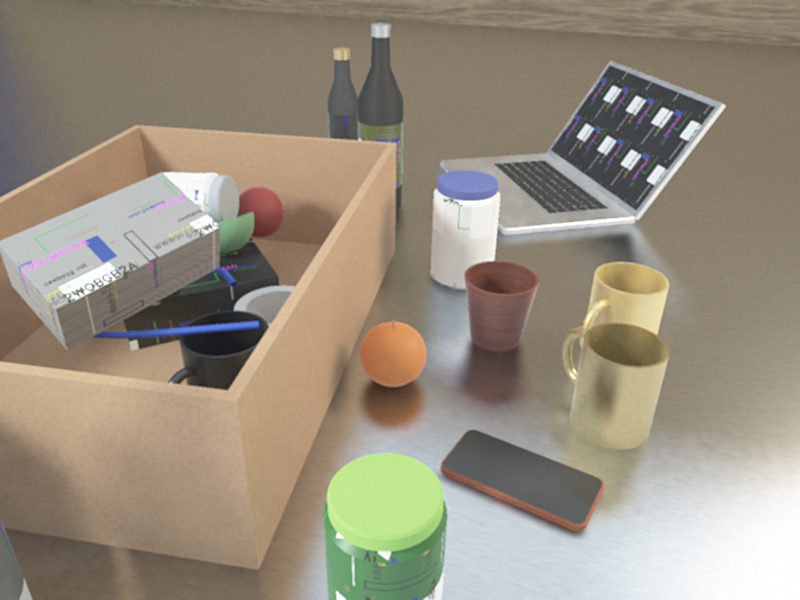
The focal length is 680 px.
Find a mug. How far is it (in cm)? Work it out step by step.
Pixel: (615, 388)
Edge pixels: (592, 442), (622, 323)
Span in the image = √((622 − 592)² + (442 − 323)²) = 123 px
True span ≈ 12.4 cm
Distance from the camera = focal length × true span / span in the image = 680 × 12.4 / 123 = 68.6 cm
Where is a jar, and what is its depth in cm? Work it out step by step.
Pixel: (463, 224)
Edge pixels: (460, 288), (468, 170)
Span in the image = √((468 − 460)² + (288 − 170)²) = 118 px
True span ≈ 16.2 cm
Distance from the camera = focal length × true span / span in the image = 680 × 16.2 / 118 = 93.4 cm
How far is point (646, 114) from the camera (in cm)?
123.6
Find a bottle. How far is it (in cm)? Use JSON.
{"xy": [342, 100], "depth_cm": 129.4}
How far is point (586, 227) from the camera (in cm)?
114.5
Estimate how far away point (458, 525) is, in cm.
59.1
